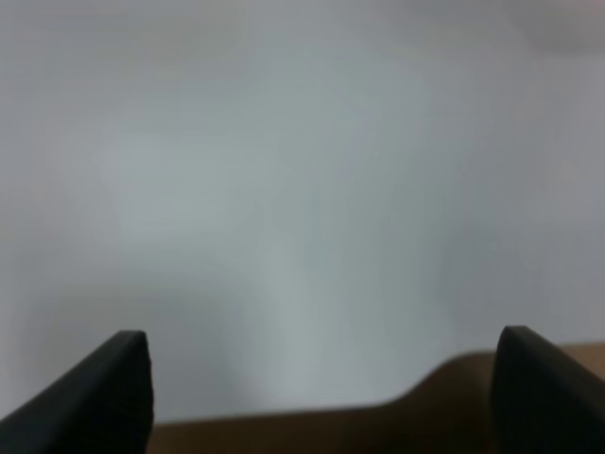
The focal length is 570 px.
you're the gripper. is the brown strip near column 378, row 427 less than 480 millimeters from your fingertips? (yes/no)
yes
